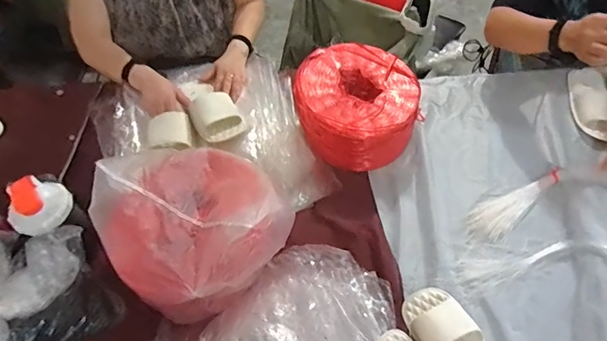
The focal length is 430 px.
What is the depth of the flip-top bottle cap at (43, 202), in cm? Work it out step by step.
Endpoints: (8, 206), (73, 206)
Real size ≈ 11.1 cm
Size in the image = 73 - 8 = 65 px
Depth = focal length · real size / size in the image = 430 · 11.1 / 65 = 73.4 cm
